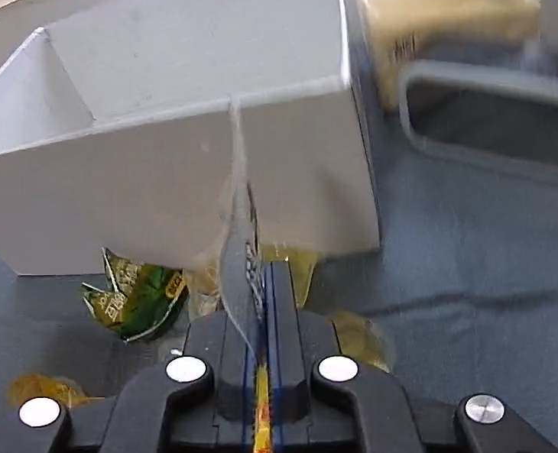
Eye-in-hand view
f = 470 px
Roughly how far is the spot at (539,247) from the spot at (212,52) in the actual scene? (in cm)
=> 30.6 centimeters.
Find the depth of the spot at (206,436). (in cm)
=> 7.2 centimeters.
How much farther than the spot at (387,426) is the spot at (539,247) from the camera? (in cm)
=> 17.4 centimeters.
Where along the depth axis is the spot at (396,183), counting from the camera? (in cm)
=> 30.2 centimeters.
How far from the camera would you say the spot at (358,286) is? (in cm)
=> 26.2 centimeters.
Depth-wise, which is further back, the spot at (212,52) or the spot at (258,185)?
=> The spot at (212,52).
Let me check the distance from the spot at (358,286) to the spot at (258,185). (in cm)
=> 8.2 centimeters.
